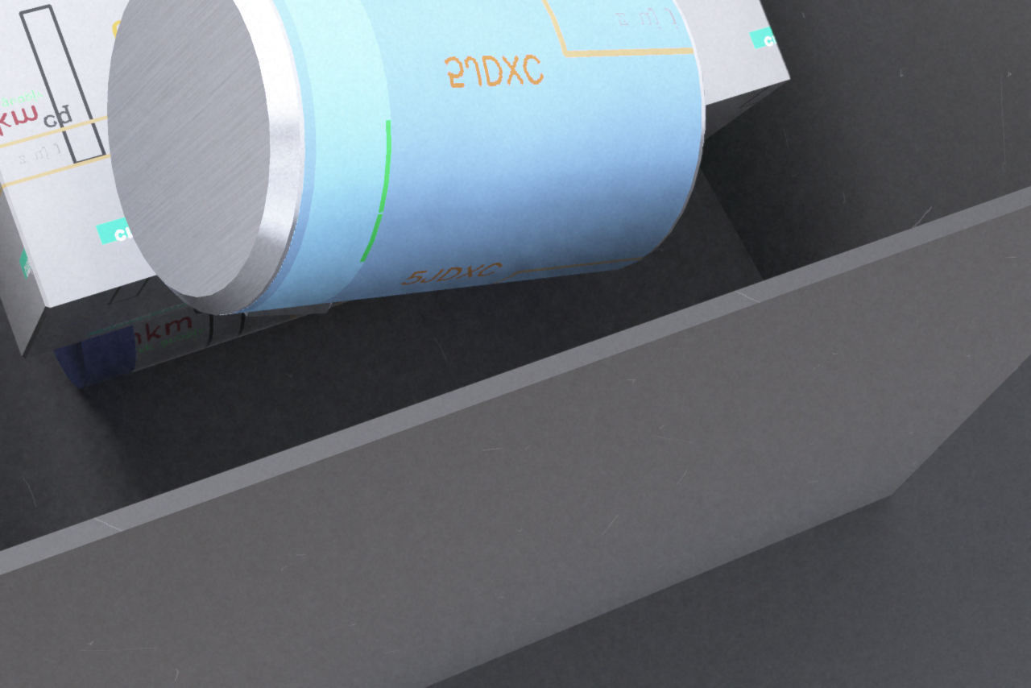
**How far is the can at (398, 142) from where the picture was taken?
(A) 37.7 centimetres (B) 17.8 centimetres**
A

**Please report the distance between the lens and the spot at (968, 430).
(A) 100.3 centimetres (B) 64.9 centimetres**
B

**Estimate the camera's range to the spot at (416, 673).
(A) 157.6 centimetres (B) 93.0 centimetres (C) 54.9 centimetres (D) 267.0 centimetres**
C

**How far is the spot at (213, 426) from where the picture was taken?
(A) 29.8 centimetres (B) 15.0 centimetres (C) 7.6 centimetres (D) 59.1 centimetres**
D

**Is the spot at (957, 401) nearer to the camera than the spot at (68, 595), or the other way round?
(A) the spot at (68, 595) (B) the spot at (957, 401)**
A

**Of the spot at (918, 34) and the spot at (965, 428), which one is farther from the camera?
(A) the spot at (965, 428) (B) the spot at (918, 34)**
A

**Not the pixel distance, the real one: how far is the can at (398, 142) from the spot at (68, 595)?
(A) 10.4 centimetres (B) 5.5 centimetres (C) 19.9 centimetres (D) 2.9 centimetres**
A

